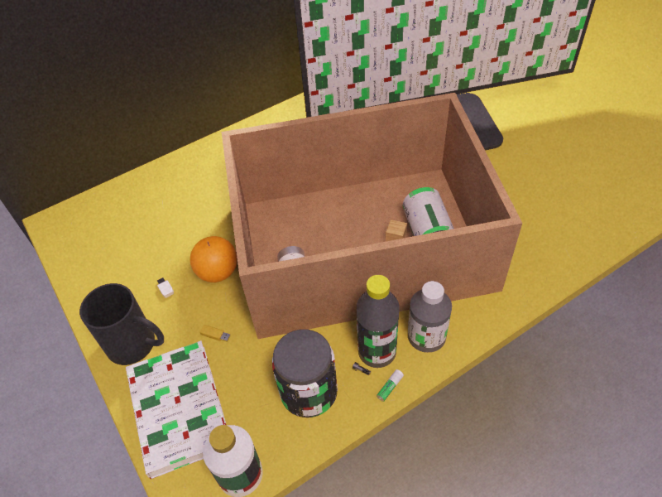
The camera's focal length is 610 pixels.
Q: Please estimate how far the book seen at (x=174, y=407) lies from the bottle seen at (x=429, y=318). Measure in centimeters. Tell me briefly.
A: Best guess: 38.4 cm.
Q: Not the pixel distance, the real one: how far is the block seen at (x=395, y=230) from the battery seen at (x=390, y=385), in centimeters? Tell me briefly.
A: Approximately 27.7 cm.
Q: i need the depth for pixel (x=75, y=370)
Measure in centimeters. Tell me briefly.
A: Around 190.1 cm.
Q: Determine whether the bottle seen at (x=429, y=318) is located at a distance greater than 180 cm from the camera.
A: nope
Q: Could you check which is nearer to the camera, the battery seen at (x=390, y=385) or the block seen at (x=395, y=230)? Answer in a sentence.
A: The closer one is the battery.
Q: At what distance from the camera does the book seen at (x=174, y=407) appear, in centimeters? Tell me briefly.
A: About 87.5 cm from the camera.
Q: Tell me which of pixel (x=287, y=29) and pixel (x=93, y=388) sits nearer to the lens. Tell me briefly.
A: Pixel (x=287, y=29).
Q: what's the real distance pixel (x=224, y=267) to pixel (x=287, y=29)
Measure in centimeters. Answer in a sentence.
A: My estimate is 51.4 cm.
